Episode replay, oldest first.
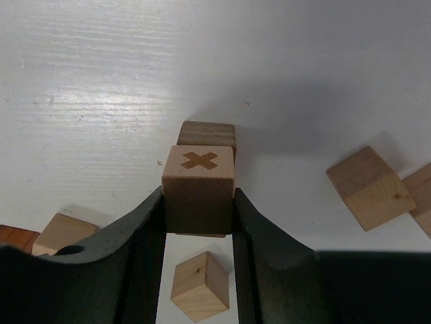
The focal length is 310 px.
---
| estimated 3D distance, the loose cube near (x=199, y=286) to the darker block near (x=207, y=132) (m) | 0.102 |
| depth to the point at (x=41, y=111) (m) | 0.175 |
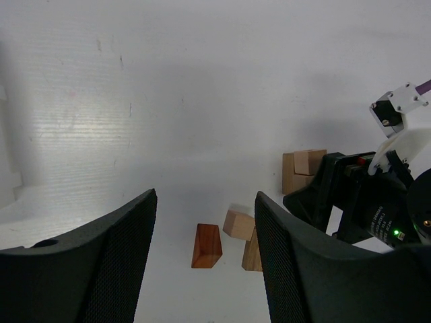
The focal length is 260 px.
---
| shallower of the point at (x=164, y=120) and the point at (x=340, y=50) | point at (x=164, y=120) |
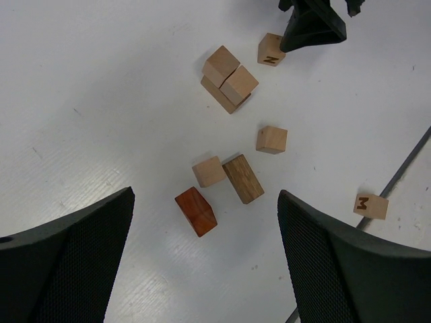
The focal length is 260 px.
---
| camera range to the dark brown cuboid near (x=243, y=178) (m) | 0.343 |
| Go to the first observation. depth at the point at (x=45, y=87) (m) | 0.168 |
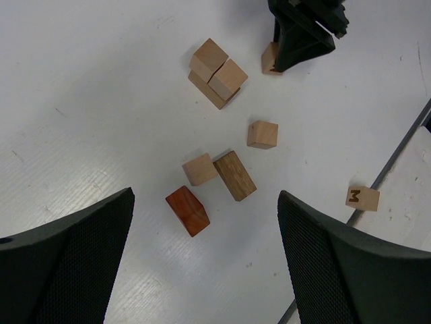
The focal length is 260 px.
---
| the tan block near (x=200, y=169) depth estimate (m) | 0.309 |
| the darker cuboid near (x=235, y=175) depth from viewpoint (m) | 0.337 |
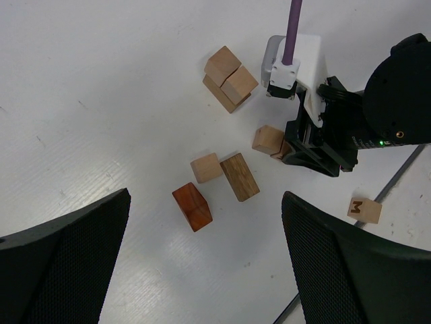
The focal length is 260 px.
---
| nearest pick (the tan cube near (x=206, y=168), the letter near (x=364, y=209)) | tan cube |
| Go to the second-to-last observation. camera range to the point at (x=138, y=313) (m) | 0.303 |
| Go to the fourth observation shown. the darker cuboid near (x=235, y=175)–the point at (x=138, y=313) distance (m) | 0.199 |
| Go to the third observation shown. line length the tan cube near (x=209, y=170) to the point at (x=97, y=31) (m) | 0.227 |
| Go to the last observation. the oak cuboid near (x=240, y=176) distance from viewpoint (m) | 0.352 |
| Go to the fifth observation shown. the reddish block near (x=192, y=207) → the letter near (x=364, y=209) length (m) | 0.252 |
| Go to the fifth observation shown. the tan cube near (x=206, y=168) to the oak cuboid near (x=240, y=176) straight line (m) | 0.052 |
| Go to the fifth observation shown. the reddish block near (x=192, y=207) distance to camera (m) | 0.320 |
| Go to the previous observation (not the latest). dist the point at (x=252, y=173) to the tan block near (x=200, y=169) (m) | 0.085 |
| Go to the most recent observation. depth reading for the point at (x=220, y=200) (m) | 0.356 |
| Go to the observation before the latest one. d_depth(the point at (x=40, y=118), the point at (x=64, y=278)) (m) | 0.210 |
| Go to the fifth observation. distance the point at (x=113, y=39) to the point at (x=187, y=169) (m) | 0.196 |
